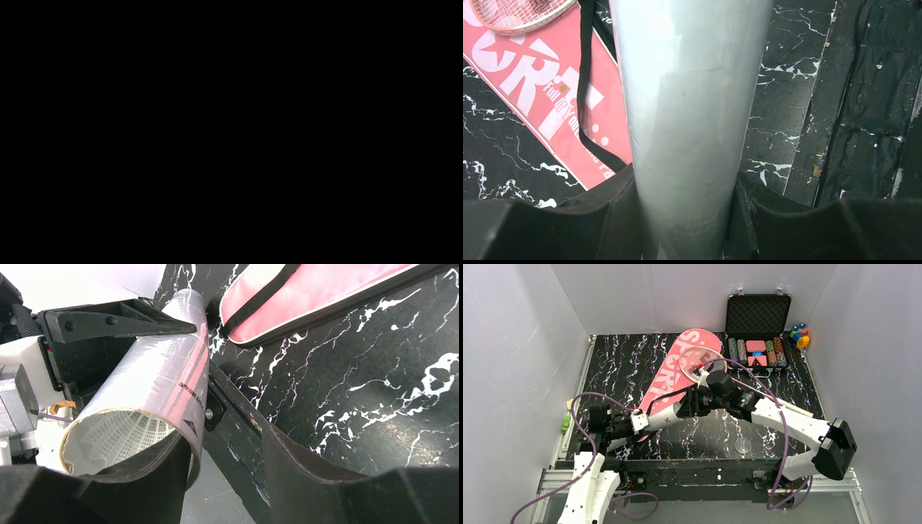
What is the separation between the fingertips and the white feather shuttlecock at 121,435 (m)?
0.065 metres
